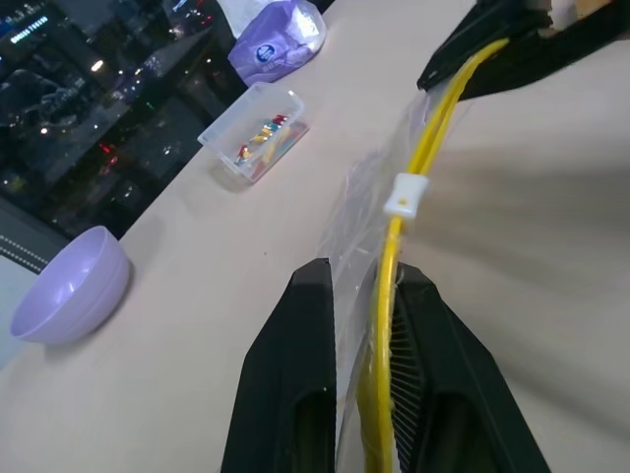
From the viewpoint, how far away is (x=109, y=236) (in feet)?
1.278

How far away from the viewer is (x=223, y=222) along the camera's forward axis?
1.250 ft

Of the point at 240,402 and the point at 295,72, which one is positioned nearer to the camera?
the point at 240,402

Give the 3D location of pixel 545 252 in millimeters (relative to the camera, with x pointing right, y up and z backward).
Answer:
(108, -7, -186)

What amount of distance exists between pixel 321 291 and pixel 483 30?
109 millimetres

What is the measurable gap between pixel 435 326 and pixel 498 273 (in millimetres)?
142

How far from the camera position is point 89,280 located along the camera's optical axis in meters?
0.354

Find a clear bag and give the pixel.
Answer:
(369, 211)

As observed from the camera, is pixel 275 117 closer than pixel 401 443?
No

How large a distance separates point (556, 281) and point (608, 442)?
0.066 metres

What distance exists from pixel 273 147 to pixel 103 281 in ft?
0.674

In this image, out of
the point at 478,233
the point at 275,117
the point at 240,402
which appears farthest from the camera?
the point at 275,117

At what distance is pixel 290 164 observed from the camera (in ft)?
1.247

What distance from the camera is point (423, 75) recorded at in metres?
0.151

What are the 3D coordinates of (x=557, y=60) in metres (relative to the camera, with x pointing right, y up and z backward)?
(0.076, 0.056, -0.124)

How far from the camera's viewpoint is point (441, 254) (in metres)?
0.217

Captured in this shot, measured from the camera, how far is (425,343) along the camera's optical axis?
0.065m

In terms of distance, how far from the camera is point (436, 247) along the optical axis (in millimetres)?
221
